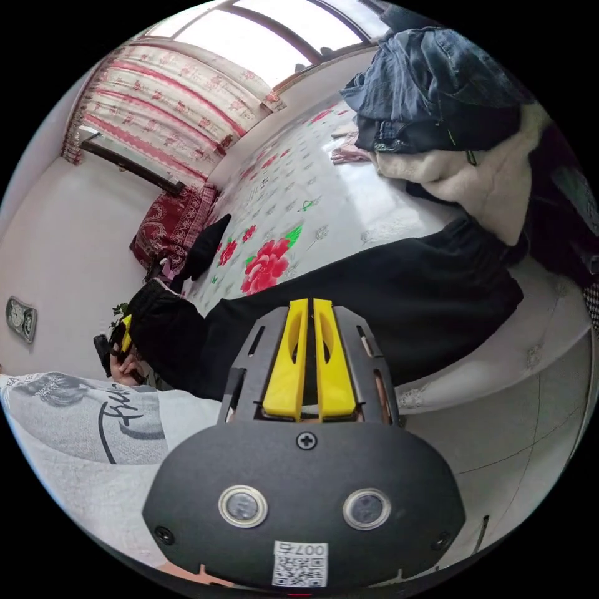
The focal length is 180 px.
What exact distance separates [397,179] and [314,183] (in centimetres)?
28.1

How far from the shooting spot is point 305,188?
515mm

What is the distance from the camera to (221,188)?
1.636 meters

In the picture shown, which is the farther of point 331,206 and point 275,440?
point 331,206

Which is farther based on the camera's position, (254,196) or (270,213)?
(254,196)

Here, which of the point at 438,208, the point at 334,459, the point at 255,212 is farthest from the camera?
the point at 255,212

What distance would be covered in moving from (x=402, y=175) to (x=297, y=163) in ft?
1.942

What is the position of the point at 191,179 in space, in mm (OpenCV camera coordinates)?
(-1164, -1367, 1418)

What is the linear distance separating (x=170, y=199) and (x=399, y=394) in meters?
2.067

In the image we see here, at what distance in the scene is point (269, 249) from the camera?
1.669ft

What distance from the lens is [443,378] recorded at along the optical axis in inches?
6.53

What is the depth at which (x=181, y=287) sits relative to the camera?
1.153 metres

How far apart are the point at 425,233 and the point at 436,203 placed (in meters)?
0.077

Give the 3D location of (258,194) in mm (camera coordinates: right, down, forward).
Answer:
(-207, -568, 796)

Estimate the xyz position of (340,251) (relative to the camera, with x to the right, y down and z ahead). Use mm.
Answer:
(85, -105, 333)

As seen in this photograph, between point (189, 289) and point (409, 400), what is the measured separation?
117.1cm

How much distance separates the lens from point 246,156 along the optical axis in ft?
4.555

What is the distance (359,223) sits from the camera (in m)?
0.327

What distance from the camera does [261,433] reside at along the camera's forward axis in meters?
0.046

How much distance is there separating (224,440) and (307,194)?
0.594 meters

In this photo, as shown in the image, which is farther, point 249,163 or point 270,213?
point 249,163

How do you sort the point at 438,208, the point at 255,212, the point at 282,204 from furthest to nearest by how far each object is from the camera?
the point at 255,212
the point at 282,204
the point at 438,208

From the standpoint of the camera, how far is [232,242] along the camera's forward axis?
0.757 meters
